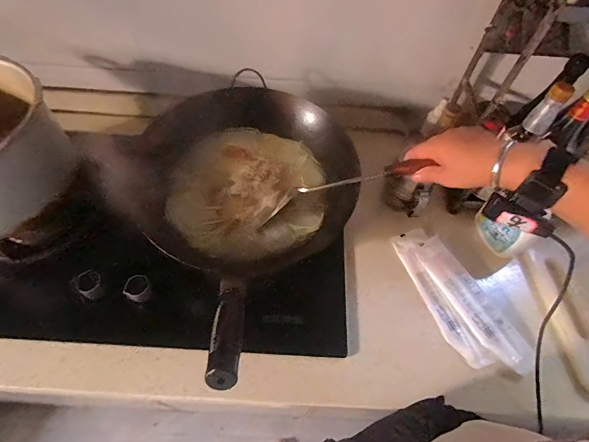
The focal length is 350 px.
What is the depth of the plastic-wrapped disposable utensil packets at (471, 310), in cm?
59.8
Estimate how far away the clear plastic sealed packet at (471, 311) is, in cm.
59.5
